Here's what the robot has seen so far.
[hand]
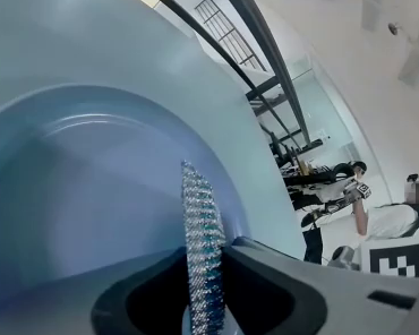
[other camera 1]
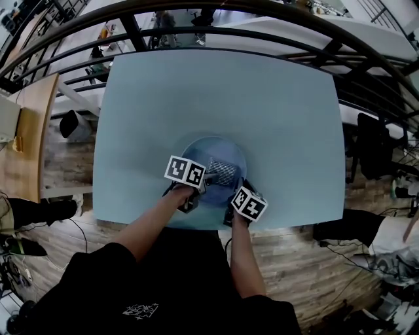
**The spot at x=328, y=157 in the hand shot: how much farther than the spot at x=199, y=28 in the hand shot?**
~146.1 in.

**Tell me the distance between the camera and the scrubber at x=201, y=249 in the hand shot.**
~3.4 in.

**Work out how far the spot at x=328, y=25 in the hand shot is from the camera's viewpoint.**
~112.5 in.

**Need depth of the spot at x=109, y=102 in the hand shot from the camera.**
~4.8 in.

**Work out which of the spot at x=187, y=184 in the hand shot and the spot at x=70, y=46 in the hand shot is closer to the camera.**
The spot at x=187, y=184 in the hand shot.

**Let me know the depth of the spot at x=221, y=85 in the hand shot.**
~21.7 in.

